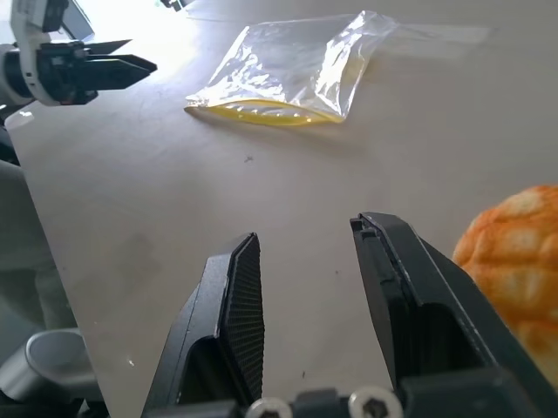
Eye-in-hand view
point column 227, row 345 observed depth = 6.3cm.
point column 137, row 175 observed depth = 31.7cm.
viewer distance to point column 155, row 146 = 33.4cm.
